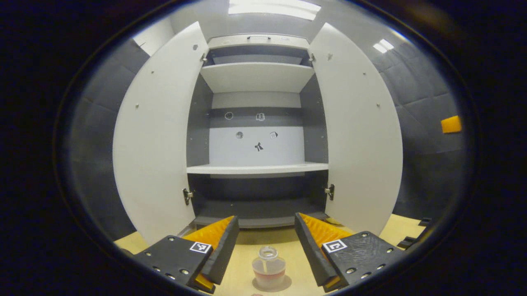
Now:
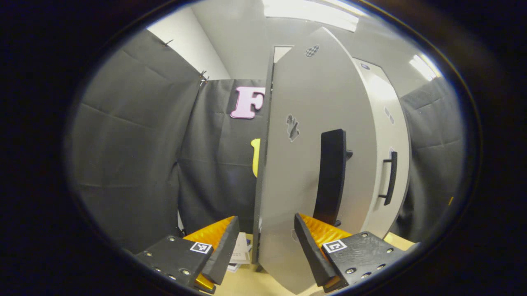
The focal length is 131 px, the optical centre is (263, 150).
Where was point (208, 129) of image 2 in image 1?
hidden
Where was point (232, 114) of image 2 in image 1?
hidden
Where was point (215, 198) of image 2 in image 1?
hidden
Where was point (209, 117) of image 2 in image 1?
hidden
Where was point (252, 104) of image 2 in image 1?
hidden
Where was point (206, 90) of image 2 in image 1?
hidden
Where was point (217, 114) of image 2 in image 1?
hidden
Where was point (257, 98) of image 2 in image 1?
hidden
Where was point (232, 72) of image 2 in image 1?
hidden
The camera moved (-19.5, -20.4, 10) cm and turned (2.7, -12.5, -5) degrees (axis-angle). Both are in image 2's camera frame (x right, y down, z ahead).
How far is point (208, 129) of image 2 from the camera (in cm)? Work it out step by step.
Same point in image 1: hidden, so can't triangulate
Depth by eye ≈ 89.8 cm
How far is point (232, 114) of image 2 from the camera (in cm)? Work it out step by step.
Same point in image 1: hidden, so can't triangulate
Depth by eye ≈ 93.7 cm
